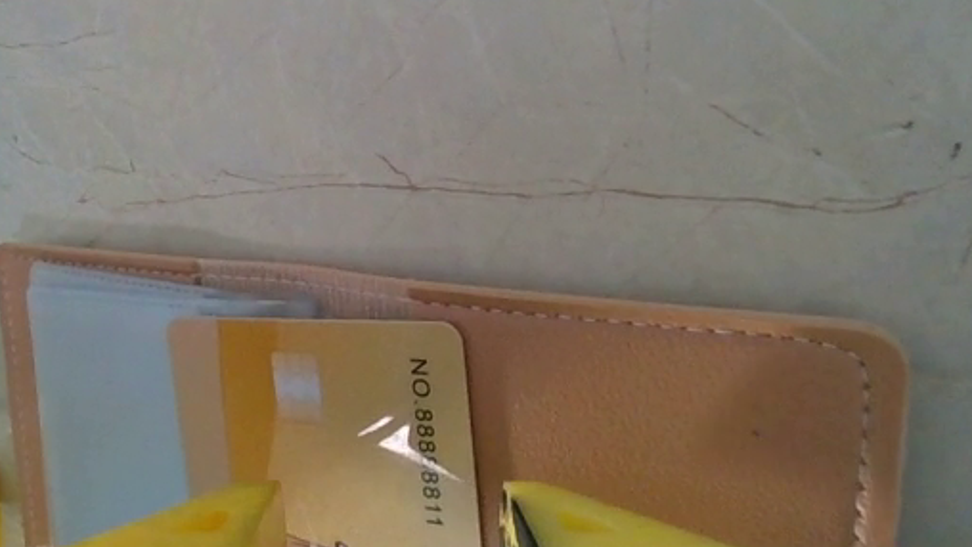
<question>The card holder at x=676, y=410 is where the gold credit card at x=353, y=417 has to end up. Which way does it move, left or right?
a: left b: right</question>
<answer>b</answer>
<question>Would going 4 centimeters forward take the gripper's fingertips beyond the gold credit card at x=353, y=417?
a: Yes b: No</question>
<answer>a</answer>
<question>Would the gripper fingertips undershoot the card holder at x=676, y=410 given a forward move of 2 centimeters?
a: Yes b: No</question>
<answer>b</answer>
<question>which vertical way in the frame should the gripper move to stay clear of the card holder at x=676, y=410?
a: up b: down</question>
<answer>b</answer>
